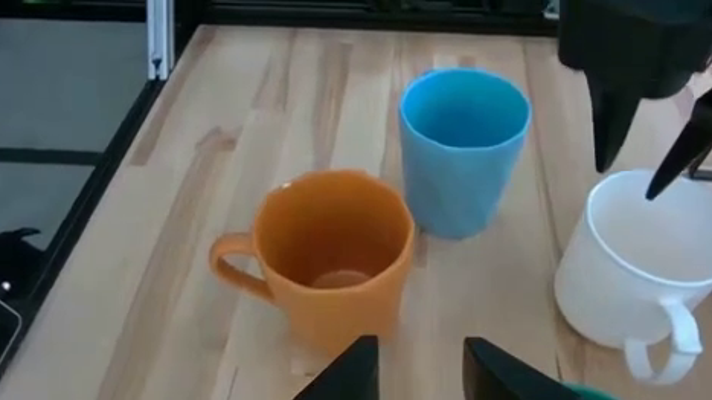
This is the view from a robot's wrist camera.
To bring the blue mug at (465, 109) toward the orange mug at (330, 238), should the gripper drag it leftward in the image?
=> yes
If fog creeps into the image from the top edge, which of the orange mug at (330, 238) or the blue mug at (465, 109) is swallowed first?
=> the blue mug
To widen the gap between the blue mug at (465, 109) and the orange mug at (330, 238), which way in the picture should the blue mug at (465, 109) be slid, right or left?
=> right
